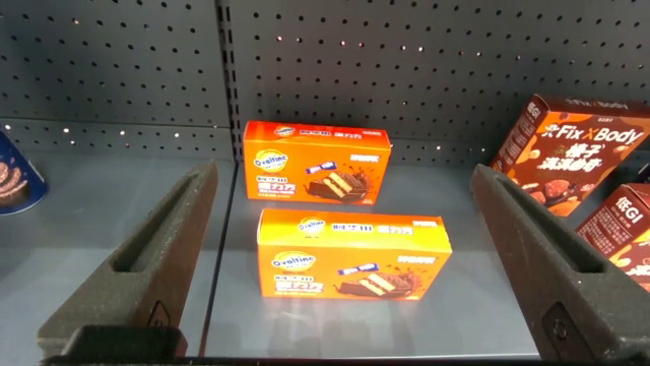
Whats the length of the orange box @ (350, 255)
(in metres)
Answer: around 0.175 metres
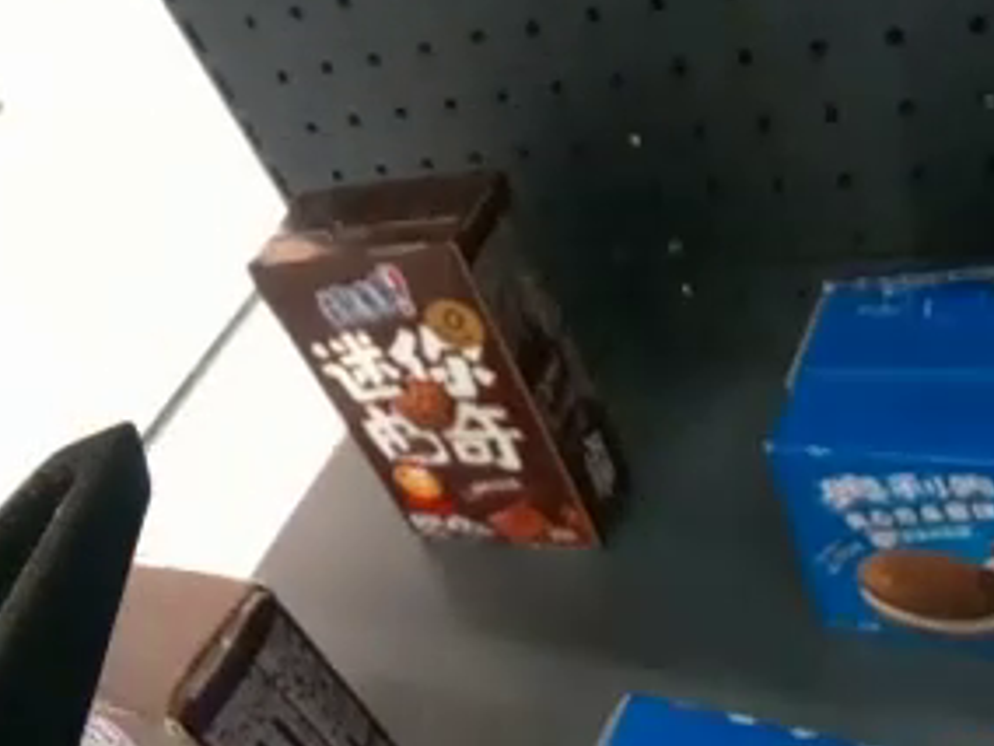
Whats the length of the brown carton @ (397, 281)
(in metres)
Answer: around 0.150 metres
